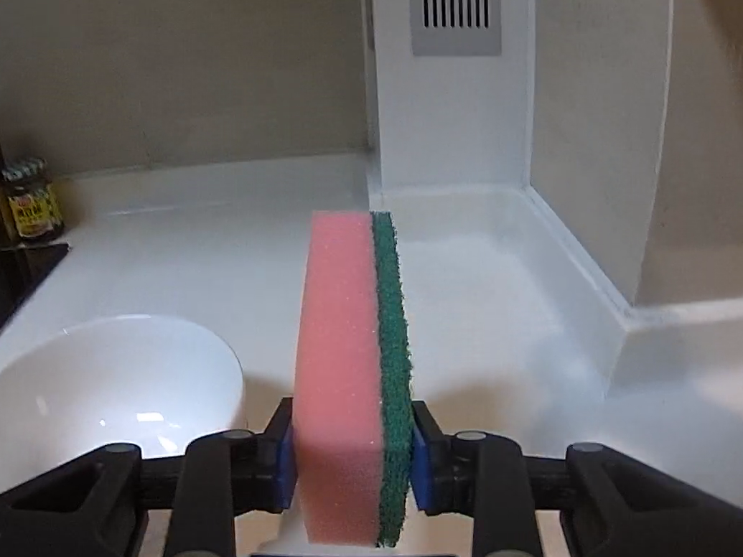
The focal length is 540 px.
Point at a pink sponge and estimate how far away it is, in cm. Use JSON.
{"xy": [339, 442], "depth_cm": 11.0}
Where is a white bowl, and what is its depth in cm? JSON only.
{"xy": [155, 384], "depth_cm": 30.0}
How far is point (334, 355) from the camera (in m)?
0.124
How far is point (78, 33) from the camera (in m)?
0.537
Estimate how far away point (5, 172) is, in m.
0.541
